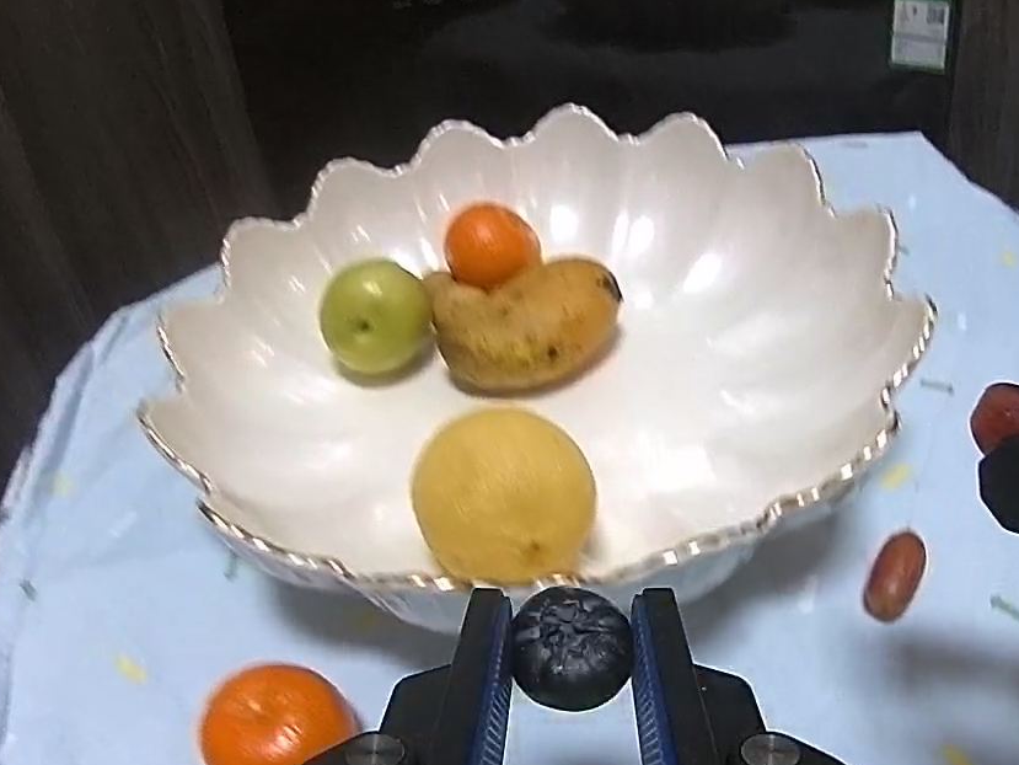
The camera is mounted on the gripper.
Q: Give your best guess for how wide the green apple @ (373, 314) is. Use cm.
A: 4.7 centimetres
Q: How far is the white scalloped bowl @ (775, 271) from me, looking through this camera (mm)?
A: 319 millimetres
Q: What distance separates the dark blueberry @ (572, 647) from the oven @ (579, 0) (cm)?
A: 51.1 centimetres
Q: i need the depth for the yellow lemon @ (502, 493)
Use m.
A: 0.204 metres
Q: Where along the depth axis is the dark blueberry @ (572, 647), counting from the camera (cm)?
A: 11.4 centimetres
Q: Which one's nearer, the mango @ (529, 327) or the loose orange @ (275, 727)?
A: The loose orange
